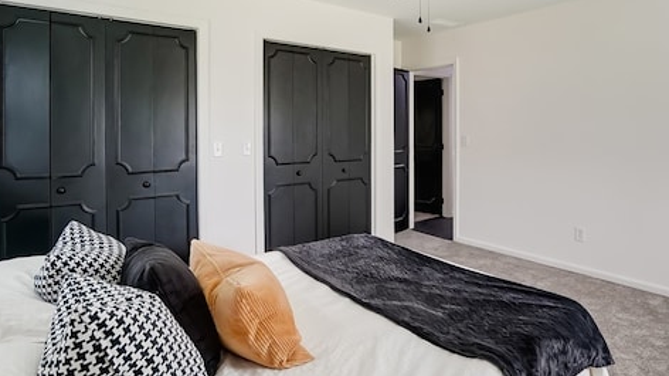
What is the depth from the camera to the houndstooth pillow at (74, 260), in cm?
136.9
